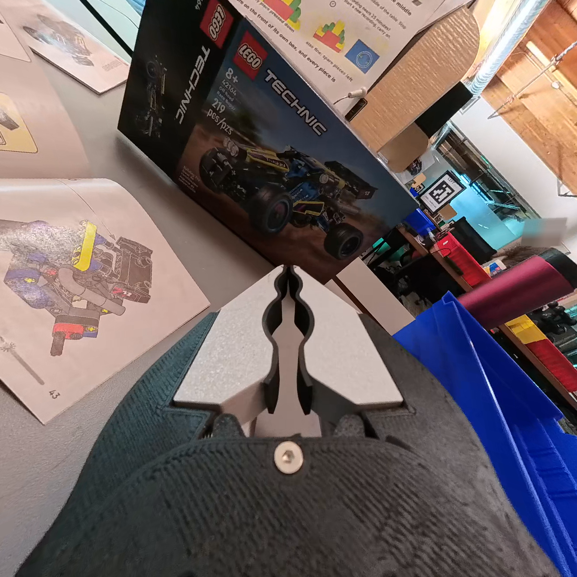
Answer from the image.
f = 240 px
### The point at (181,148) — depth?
0.223 metres.

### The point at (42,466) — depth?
0.089 metres.

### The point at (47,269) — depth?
0.119 metres.

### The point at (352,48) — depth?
0.269 metres.

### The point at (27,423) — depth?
0.093 metres.

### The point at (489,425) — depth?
0.143 metres.

